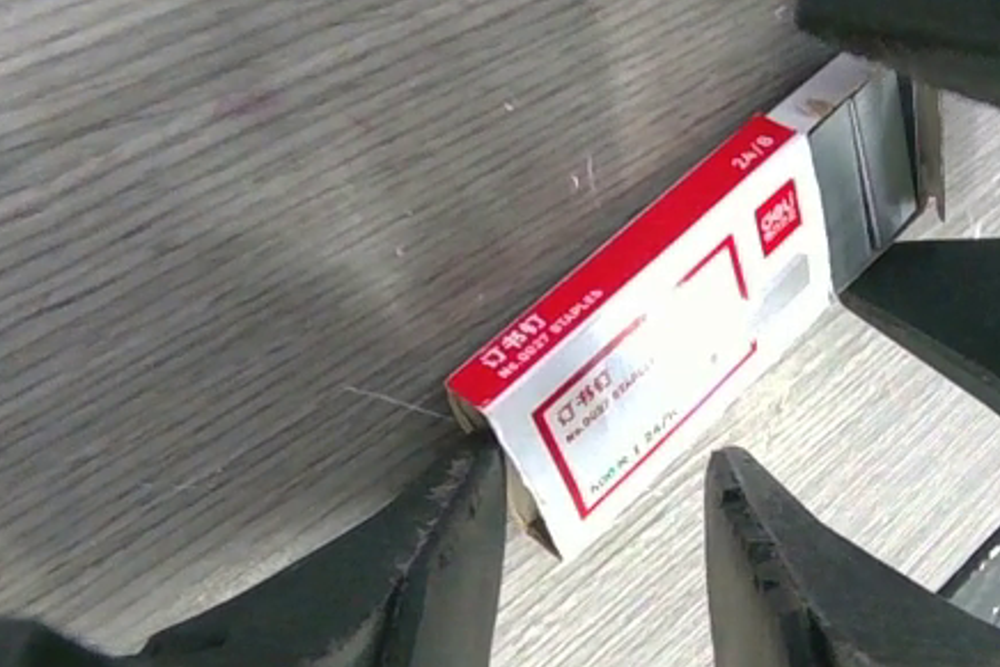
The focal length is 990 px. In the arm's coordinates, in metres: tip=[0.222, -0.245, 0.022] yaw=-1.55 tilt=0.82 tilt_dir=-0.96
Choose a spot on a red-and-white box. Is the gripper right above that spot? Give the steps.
Red-and-white box: at (606, 377)
Going straight down, the gripper lands at: (592, 461)
Offset right in the picture ~ 0.002 m
Offset up in the picture ~ 0.015 m
Picture right, in the arm's axes = (cos(yaw), sin(yaw)) = (cos(-1.55), sin(-1.55)) = (0.021, -1.000)
Picture up, in the arm's axes = (-sin(yaw), cos(yaw)) = (1.000, 0.021)
Move = offset right * picture right + offset up * picture up = 0.002 * (0.021, -1.000) + 0.015 * (1.000, 0.021) = (0.015, -0.002) m
Target = tip + move = (0.222, -0.245) + (0.015, -0.002) = (0.237, -0.247) m
Distance to move = sqrt(0.015**2 + (-0.002)**2) = 0.015 m
Lined up (within 0.02 m)? 0.015 < 0.02, so yes
